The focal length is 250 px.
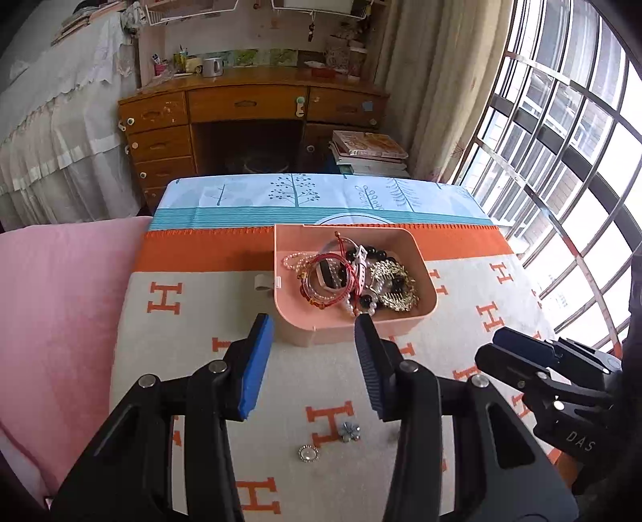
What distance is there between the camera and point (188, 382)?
0.219 feet

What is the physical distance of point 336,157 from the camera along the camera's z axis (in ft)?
2.757

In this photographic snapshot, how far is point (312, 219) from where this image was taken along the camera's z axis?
1.227 ft

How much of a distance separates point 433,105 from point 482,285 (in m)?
0.603

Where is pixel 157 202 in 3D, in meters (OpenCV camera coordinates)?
(-0.837, -0.259, 1.098)

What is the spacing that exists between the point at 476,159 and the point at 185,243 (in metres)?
0.975

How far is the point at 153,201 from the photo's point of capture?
3.566ft

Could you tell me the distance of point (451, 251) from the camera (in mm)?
363

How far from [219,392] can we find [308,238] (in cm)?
24.9

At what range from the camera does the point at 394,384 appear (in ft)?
0.234

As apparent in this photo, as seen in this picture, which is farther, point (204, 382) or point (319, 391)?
point (319, 391)

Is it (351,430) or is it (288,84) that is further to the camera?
(288,84)

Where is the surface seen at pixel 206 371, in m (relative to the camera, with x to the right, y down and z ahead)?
(-0.038, 0.042, 0.073)

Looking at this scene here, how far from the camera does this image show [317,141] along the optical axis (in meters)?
1.007

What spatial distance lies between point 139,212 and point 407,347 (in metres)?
1.464

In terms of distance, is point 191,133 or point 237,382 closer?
point 237,382

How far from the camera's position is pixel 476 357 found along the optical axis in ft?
0.396

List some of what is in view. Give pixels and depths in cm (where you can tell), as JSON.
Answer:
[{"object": "blue tree-print cloth", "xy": [313, 196], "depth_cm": 41.0}, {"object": "blanket", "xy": [180, 361], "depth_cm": 21.2}, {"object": "gold comb", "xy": [388, 271], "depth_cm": 29.9}, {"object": "pink tray", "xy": [294, 327], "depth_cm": 21.1}, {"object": "pink cushion", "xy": [60, 321]}]
